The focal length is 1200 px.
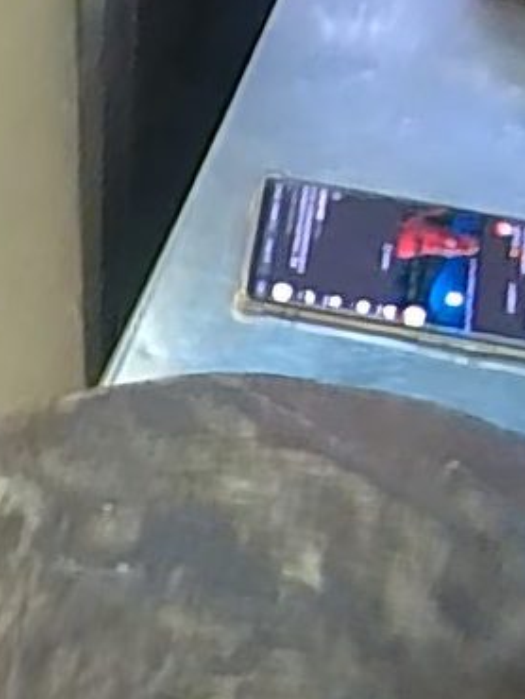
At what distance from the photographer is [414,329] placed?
585mm

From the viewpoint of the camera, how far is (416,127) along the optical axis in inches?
25.73

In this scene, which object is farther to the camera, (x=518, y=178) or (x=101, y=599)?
(x=518, y=178)

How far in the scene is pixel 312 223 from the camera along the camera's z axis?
59.9 cm

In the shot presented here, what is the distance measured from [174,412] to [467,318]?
0.620 feet

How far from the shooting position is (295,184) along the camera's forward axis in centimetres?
60.9

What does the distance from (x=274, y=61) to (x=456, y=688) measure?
0.367 m

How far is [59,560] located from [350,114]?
320 millimetres

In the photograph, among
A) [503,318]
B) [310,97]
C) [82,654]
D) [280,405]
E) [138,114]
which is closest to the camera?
[82,654]

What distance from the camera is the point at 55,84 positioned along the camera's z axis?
0.690 m

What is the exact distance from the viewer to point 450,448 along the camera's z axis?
0.463 meters

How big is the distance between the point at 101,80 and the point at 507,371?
0.920 feet

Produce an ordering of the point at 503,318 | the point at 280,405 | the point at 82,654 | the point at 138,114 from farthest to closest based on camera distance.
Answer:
the point at 138,114 → the point at 503,318 → the point at 280,405 → the point at 82,654

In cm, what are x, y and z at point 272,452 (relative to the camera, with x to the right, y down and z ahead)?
(0.4, 3.9, 45.5)

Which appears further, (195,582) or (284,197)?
(284,197)

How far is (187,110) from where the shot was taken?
32.54 inches

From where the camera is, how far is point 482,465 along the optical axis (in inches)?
18.21

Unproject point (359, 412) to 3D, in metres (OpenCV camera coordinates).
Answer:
(0.037, 0.025, 0.466)

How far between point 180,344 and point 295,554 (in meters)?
0.166

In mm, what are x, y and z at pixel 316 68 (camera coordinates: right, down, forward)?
(28, -151, 659)

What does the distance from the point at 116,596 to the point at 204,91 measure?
0.484 m

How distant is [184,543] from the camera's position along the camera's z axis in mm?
435

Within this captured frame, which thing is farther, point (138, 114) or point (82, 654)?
point (138, 114)
